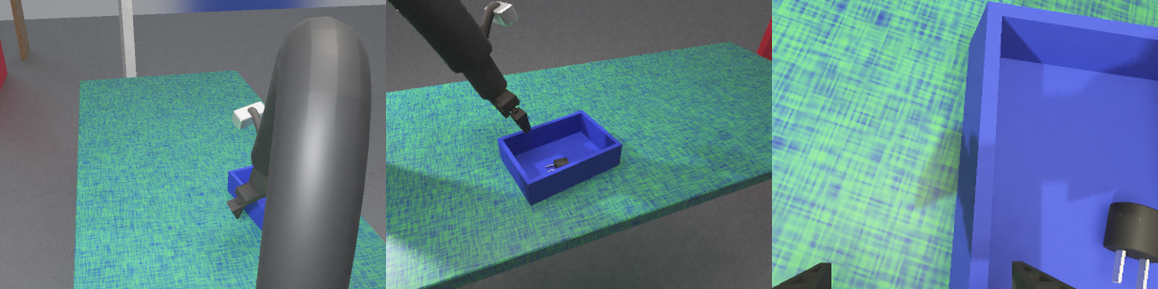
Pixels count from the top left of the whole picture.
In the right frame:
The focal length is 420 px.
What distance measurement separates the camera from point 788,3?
0.24 m

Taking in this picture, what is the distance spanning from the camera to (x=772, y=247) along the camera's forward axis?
21.2cm

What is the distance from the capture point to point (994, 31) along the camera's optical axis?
0.682ft

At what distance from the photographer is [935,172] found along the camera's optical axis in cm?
23.7

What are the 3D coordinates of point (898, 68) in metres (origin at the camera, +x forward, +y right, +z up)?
(0.247, -0.040, 0.046)

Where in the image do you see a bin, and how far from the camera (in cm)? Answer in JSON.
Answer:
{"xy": [1099, 150], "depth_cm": 25.6}

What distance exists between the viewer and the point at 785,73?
0.23 m

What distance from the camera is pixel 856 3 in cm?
25.1

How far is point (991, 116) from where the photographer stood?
19.7 centimetres

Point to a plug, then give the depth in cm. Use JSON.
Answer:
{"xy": [1136, 237], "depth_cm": 22.0}

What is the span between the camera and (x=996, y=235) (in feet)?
0.77
